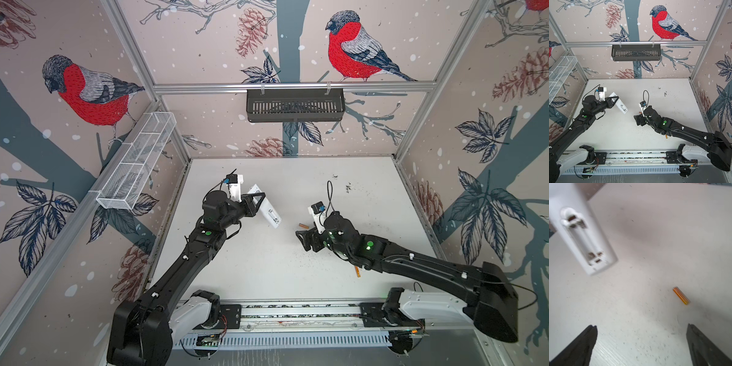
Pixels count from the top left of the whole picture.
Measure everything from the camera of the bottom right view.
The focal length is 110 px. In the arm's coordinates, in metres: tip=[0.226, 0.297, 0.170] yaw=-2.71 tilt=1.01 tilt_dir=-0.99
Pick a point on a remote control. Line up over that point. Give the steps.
Remote control: pixel (581, 237)
Going straight down, the gripper lands at: (658, 332)
Offset right in the image ≈ -0.072 m
Offset up in the image ≈ 0.100 m
Image right, in the arm's axes = (cos(yaw), sin(yaw)) = (cos(-2.71), sin(-2.71)) = (-0.908, -0.418)
Image up, in the arm's axes = (-sin(yaw), cos(yaw)) = (0.418, -0.908)
Move = offset right × image right + offset up × image up = -0.072 × (-0.908, -0.418) + 0.100 × (0.418, -0.908) = (0.107, -0.061) m
Target = tip + move = (0.226, 0.297) + (0.107, -0.061) = (0.333, 0.236) m
Length of the move = √(0.107² + (-0.061)²) = 0.123 m
Lined up before the move (within 0.02 m)? 0.123 ≥ 0.02, so no
